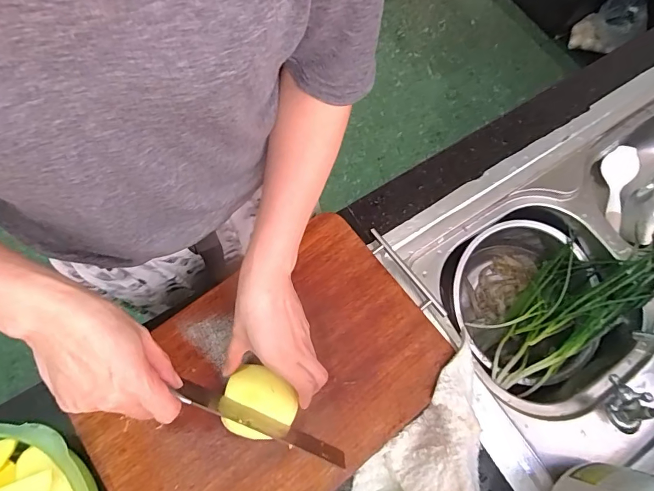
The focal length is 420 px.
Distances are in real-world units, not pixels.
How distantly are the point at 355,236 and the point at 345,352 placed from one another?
0.151 m

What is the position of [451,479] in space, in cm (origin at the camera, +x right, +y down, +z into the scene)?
(13.6, 25.5, 47.7)

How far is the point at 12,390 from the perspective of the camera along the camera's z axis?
1.200 metres

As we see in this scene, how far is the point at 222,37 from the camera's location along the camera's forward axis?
215mm

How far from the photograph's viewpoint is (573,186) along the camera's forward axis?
666 millimetres

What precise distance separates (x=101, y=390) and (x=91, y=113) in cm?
20.9

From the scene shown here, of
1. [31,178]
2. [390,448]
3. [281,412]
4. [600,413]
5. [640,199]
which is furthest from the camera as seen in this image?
[640,199]

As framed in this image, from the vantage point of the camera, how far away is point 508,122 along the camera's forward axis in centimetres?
66.8

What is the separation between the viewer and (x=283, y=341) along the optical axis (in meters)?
0.427

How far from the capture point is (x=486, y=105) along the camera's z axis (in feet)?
5.187

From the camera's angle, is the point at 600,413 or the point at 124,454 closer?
the point at 124,454

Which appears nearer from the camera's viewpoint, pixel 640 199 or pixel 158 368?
pixel 158 368

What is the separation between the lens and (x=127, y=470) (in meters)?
0.467

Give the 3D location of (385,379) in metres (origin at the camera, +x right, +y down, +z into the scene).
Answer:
(0.070, 0.159, 0.515)

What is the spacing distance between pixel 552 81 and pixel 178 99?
1.700 m

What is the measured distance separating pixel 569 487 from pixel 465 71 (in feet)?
4.942

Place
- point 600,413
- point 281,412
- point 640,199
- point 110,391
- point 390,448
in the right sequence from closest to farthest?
point 110,391, point 281,412, point 390,448, point 600,413, point 640,199

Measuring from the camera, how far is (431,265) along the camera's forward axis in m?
0.616

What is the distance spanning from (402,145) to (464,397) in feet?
3.889

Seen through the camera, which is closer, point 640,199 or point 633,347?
point 633,347

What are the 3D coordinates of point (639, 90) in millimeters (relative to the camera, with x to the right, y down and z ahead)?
(536, -266, 721)

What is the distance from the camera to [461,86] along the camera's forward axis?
162.3 centimetres

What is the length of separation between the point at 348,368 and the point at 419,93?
136.7 centimetres
